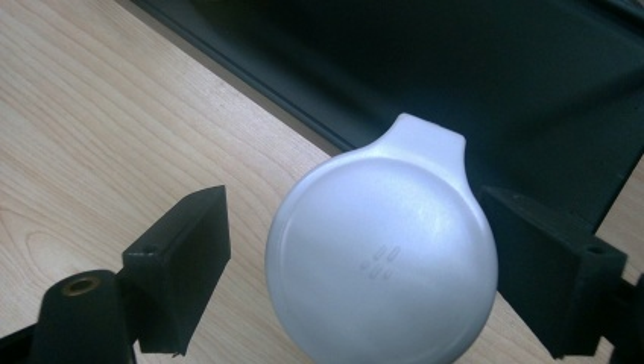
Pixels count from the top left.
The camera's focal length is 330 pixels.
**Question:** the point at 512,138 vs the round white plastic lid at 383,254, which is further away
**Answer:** the point at 512,138

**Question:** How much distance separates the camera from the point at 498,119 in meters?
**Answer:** 0.236m

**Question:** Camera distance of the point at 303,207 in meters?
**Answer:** 0.081m

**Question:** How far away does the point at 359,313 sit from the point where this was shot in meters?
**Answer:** 0.077m

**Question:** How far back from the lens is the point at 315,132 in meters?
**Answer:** 0.237m

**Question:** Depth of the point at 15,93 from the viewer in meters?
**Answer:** 0.243m

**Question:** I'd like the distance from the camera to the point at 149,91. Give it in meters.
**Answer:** 0.242m

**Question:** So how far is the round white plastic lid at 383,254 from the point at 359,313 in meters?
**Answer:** 0.015m

